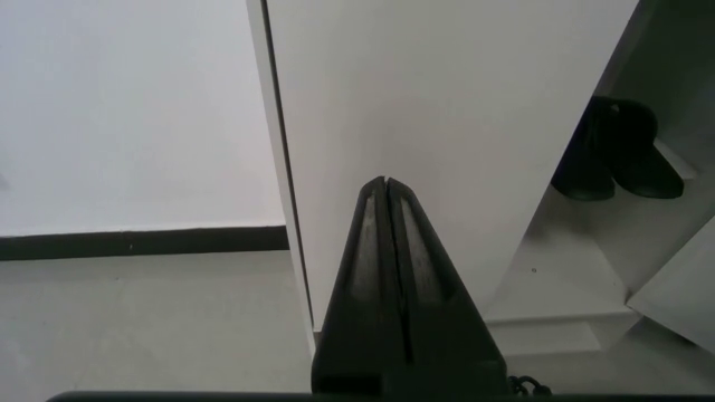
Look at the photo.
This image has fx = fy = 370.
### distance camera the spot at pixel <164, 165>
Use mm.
716

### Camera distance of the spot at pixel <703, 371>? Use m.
0.707

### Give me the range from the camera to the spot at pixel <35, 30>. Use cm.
54.8

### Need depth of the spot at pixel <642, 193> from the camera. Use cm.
46.0

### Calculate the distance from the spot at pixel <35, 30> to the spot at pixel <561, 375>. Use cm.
107.0

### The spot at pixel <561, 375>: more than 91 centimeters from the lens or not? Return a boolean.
false

